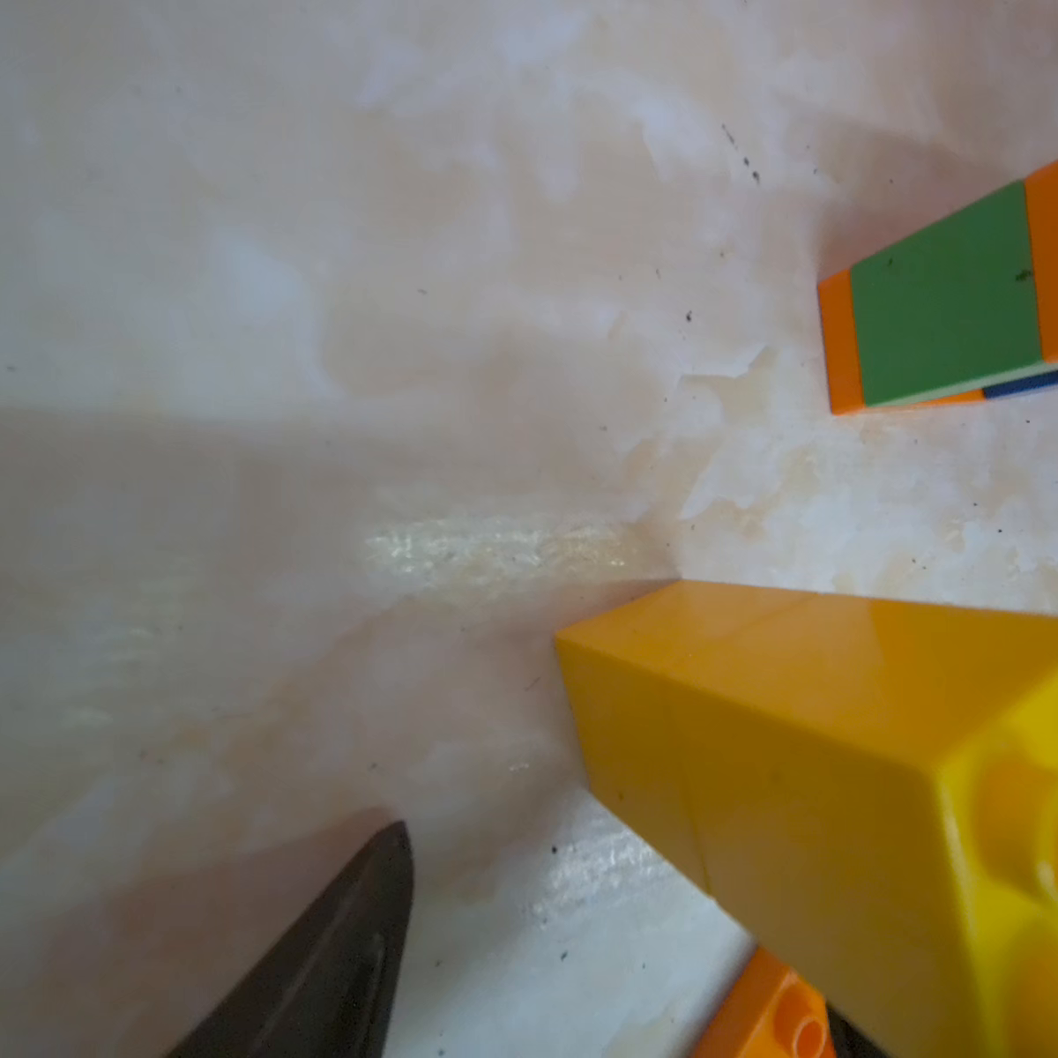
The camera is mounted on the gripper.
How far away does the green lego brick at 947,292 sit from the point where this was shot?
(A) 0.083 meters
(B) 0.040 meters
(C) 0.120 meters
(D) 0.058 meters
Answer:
C
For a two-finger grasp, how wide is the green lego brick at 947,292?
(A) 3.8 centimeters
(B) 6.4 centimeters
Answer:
A
